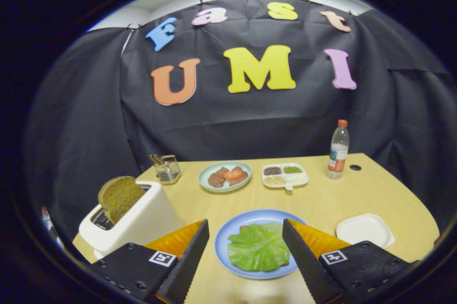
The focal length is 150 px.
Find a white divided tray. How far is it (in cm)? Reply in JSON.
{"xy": [288, 180], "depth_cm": 49.4}
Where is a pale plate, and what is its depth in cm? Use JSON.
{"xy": [230, 165], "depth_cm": 63.6}
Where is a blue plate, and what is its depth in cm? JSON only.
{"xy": [259, 217], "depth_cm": 34.0}
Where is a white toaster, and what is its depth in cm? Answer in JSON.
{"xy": [150, 219], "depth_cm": 18.9}
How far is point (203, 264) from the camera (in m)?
0.212
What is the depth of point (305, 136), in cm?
78.3
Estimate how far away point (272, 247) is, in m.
0.238
